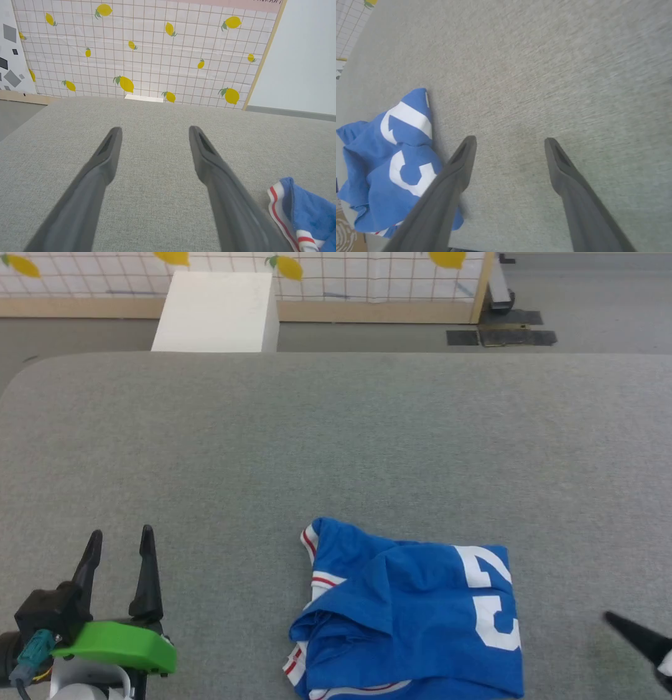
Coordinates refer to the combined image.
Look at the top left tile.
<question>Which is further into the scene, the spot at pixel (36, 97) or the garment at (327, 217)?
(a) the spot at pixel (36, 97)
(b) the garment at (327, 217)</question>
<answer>(a)</answer>
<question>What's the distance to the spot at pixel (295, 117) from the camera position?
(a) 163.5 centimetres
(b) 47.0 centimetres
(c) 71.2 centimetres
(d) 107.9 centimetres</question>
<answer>(b)</answer>
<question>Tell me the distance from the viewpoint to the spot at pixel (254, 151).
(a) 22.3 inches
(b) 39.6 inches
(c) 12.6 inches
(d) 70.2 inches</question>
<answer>(c)</answer>
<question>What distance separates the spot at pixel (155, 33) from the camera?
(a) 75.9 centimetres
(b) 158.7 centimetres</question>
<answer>(a)</answer>
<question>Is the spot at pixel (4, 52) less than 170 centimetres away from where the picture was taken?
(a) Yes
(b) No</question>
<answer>(a)</answer>
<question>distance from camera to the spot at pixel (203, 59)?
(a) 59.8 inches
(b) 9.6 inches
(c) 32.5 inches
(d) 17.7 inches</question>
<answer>(c)</answer>
